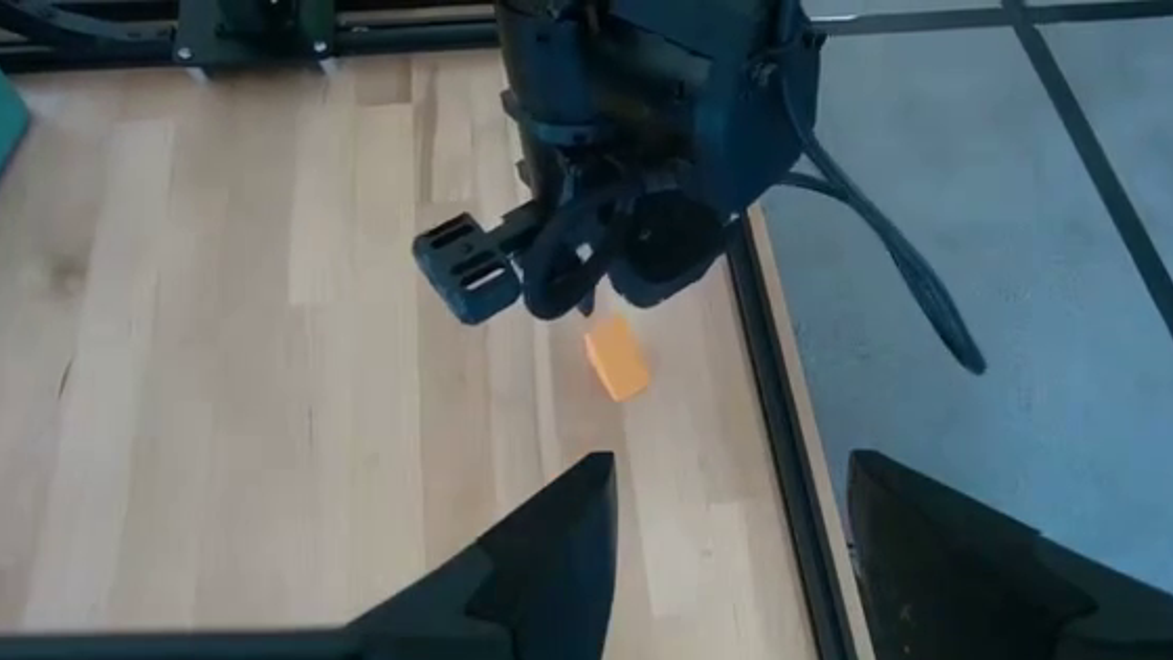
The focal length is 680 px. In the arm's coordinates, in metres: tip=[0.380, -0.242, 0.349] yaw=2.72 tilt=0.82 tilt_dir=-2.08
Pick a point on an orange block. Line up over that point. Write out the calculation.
Orange block: at (610, 342)
Going straight down, the gripper lands at: (627, 651)
Gap right in the image ≈ -0.018 m
Gap up in the image ≈ 0.213 m
Image right, in the arm's axes = (cos(yaw), sin(yaw)) = (cos(2.72), sin(2.72)) = (-0.912, 0.409)
Image up, in the arm's axes = (-sin(yaw), cos(yaw)) = (-0.409, -0.912)
Move = gap right * image right + gap up * image up = -0.018 * (-0.912, 0.409) + 0.213 * (-0.409, -0.912) = (-0.071, -0.202) m
Goal = tip + move = (0.380, -0.242) + (-0.071, -0.202) = (0.309, -0.444) m
Length of the move = sqrt((-0.071)^2 + (-0.202)^2) = 0.214 m
Already lined up (within 0.02 m)? 0.214 >= 0.02, so no
